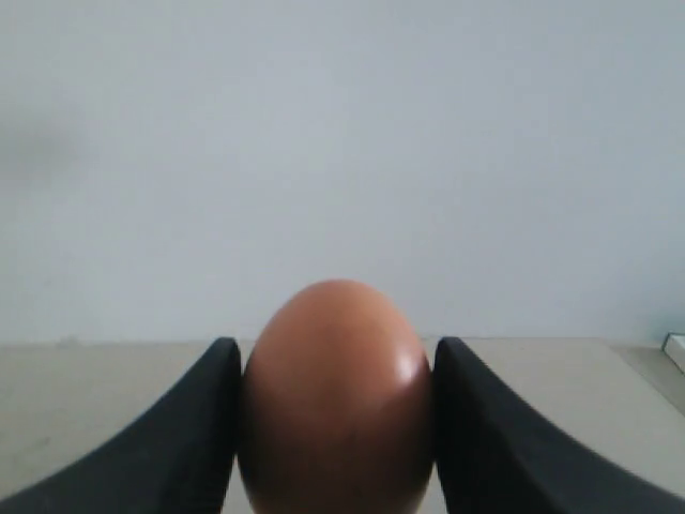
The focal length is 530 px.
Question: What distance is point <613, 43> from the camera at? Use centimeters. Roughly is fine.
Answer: ~45 centimeters

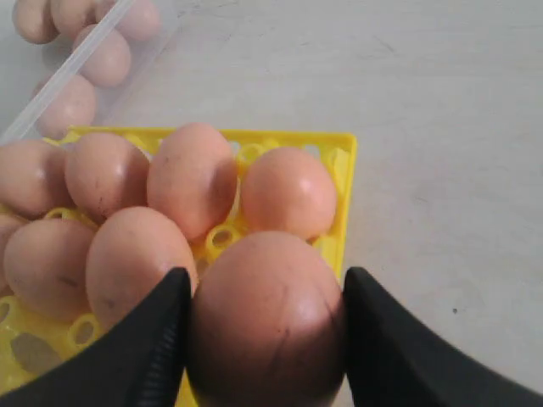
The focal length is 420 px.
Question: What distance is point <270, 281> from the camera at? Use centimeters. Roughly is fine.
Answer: ~10 centimeters

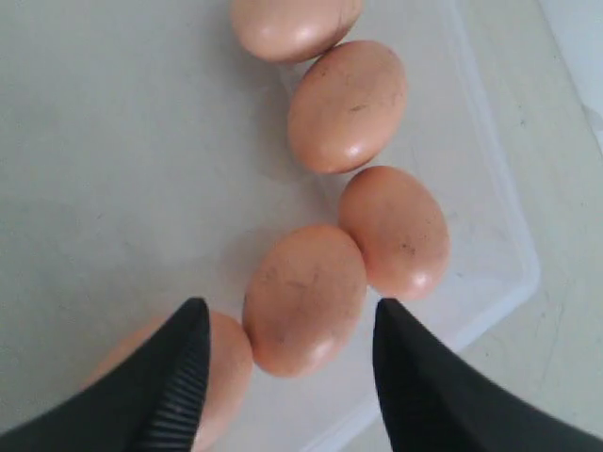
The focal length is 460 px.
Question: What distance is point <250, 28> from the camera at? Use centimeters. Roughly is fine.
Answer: ~16 centimeters

